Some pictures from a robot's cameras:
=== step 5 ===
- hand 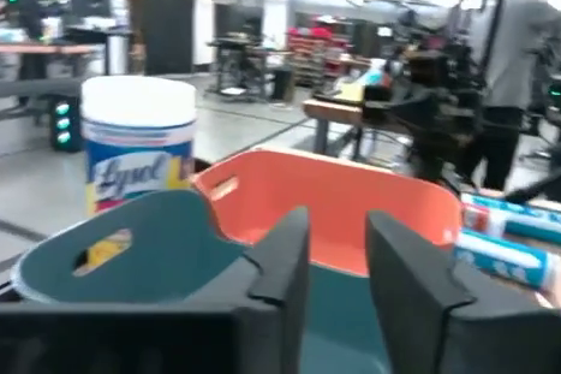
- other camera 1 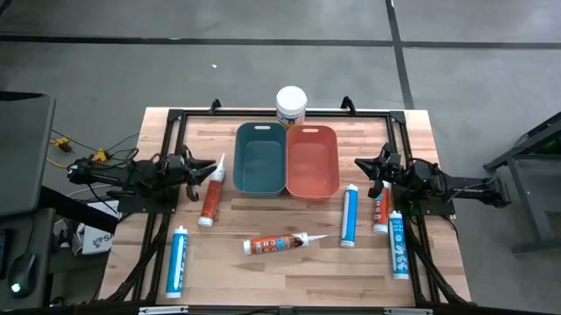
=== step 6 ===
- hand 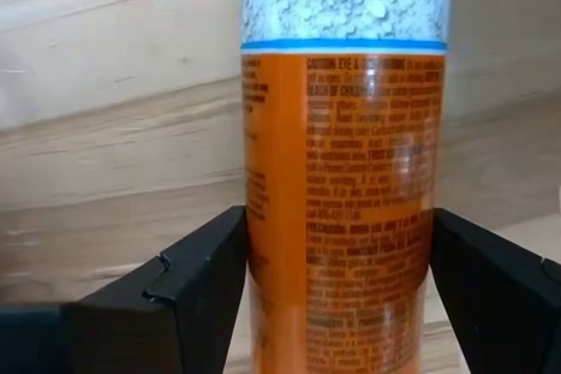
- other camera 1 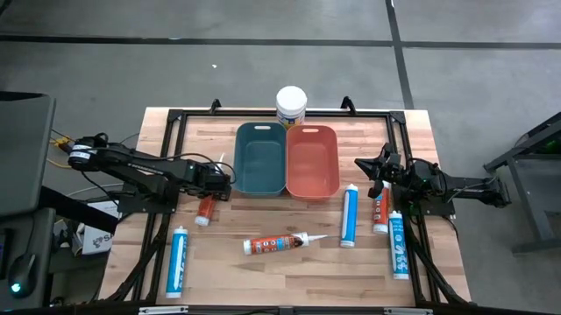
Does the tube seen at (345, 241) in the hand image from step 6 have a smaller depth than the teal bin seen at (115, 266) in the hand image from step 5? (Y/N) Y.
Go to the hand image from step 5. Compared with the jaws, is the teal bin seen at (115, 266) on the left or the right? left
